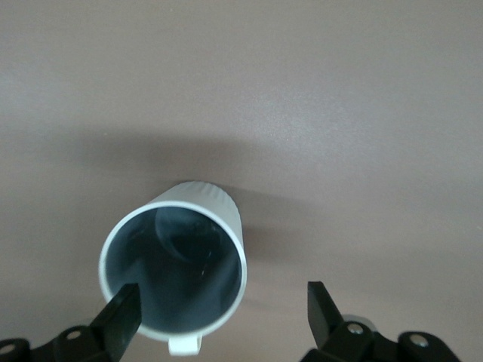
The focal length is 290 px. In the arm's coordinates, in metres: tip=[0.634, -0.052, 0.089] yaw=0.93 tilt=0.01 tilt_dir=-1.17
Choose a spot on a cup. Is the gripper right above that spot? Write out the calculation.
Cup: at (176, 246)
Going straight down, the gripper lands at: (229, 243)
Error right in the image: about -0.044 m
Error up in the image: about -0.004 m
Image right, in the arm's axes = (cos(yaw), sin(yaw)) = (cos(0.93), sin(0.93)) = (0.598, 0.802)
Image up, in the arm's axes = (-sin(yaw), cos(yaw)) = (-0.802, 0.598)
Move = error right * image right + error up * image up = -0.044 * (0.598, 0.802) + (-0.004) * (-0.802, 0.598) = (-0.023, -0.038) m
New position = tip + move = (0.634, -0.052) + (-0.023, -0.038) = (0.611, -0.090) m
Length of the move = sqrt((-0.023)^2 + (-0.038)^2) = 0.044 m
Lined up (within 0.02 m)? 0.044 >= 0.02, so no
